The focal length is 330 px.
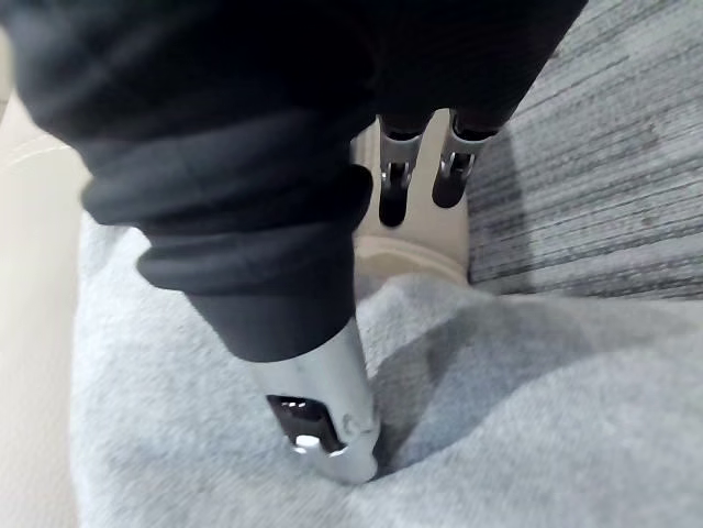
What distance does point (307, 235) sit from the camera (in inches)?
2.38

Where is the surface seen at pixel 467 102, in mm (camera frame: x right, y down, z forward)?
(31, -43, 81)

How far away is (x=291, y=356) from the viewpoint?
0.069m

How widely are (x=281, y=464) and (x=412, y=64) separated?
0.102m

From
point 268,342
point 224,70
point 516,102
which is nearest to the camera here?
point 224,70

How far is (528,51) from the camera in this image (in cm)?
6.7

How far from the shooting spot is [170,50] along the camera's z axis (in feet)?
0.121

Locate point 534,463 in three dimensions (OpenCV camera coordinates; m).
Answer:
(0.052, 0.051, 0.089)

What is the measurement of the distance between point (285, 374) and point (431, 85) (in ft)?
0.229

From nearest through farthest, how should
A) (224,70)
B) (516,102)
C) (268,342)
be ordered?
(224,70), (268,342), (516,102)

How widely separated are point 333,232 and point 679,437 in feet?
0.353

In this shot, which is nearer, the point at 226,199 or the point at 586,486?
the point at 226,199

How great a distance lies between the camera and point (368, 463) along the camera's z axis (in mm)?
90

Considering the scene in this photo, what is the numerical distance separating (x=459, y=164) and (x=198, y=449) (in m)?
0.149

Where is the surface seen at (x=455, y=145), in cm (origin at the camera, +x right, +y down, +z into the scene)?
(4.7, -5.5, 13.9)

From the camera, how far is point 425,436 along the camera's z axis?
3.76 inches

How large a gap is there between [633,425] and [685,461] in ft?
0.043

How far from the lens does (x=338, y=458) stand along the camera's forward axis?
0.086 m

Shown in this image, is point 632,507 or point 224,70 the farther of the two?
point 632,507

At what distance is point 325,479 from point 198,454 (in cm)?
3.7

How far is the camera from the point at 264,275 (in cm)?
6.2

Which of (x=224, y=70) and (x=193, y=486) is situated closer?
(x=224, y=70)

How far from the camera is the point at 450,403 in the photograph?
99mm
